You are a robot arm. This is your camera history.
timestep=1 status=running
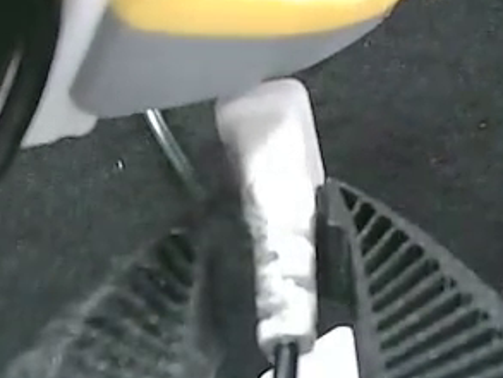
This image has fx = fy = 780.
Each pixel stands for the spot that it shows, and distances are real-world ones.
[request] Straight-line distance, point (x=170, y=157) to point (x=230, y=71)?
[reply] 11.0 cm.
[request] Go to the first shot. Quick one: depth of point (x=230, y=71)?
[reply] 11.3 cm.
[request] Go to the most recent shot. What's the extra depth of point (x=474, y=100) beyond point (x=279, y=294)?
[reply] 10.4 cm.
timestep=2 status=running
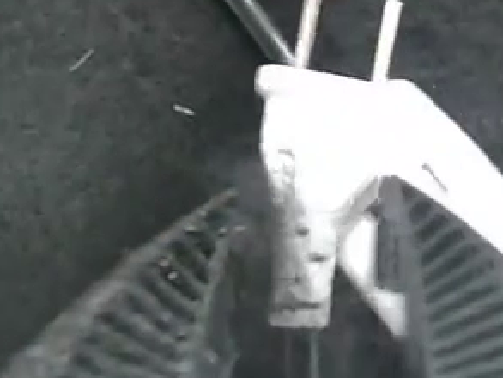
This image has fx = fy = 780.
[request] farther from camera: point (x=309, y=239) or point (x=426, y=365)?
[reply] Point (x=309, y=239).
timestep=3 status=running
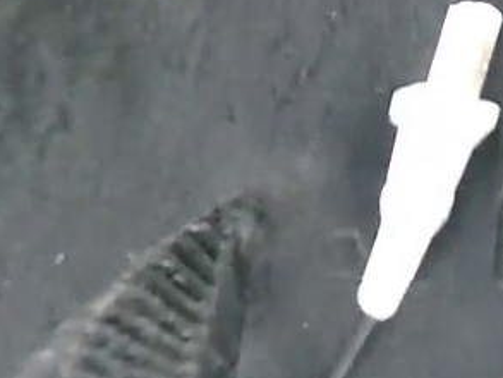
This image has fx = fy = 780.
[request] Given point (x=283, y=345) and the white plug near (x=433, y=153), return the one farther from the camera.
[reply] Point (x=283, y=345).
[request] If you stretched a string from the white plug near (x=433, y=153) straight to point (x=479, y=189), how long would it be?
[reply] 1.4 cm.
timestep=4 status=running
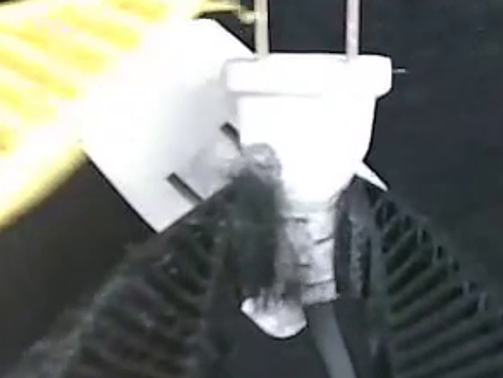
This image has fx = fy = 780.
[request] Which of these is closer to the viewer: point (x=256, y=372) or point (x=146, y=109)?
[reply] Point (x=146, y=109).
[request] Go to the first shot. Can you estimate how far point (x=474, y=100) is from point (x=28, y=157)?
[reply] 12.8 cm.
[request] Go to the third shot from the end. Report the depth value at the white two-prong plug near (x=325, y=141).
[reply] 12.6 cm.
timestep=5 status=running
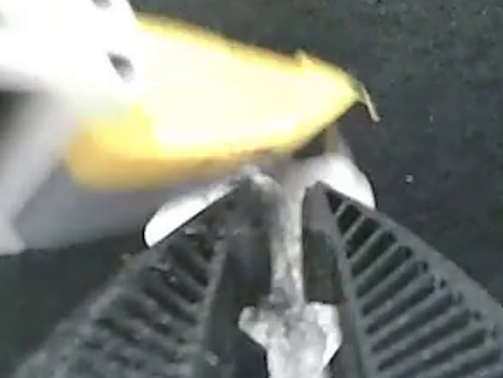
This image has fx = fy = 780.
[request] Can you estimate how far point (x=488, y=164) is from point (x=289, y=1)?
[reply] 6.5 cm.
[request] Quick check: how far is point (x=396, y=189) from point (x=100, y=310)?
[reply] 10.5 cm.
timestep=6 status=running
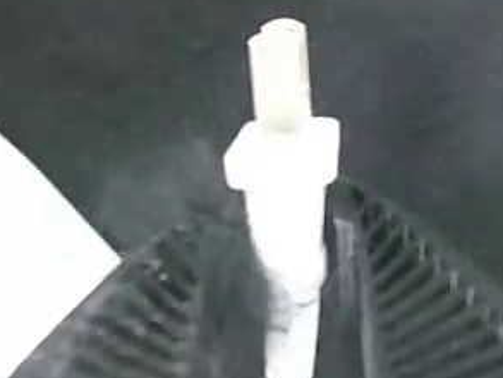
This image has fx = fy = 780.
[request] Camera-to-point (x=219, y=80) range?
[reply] 14.8 cm.
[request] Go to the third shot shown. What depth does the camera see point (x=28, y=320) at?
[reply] 15.8 cm.
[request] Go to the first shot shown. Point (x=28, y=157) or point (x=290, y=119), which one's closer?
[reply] Point (x=290, y=119).
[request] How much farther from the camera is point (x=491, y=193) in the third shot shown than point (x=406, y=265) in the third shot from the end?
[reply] 3.1 cm.
